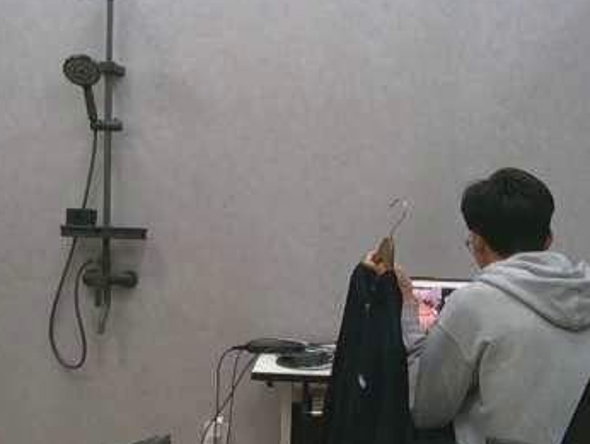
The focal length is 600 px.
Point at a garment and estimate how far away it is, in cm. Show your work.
Location: (367, 395)
Endpoints: (333, 370), (408, 376)
Size in pixels = sqrt((408 - 333)^2 + (376 - 370)^2) = 75 px
Real size: about 17.1 cm
Depth = focal length * real size / size in pixels = 600 * 17.1 / 75 = 136.8 cm
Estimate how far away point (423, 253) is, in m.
2.199
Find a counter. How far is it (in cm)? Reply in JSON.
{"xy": [270, 368], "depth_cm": 181.7}
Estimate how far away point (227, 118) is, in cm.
215.6
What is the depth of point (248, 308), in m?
2.205
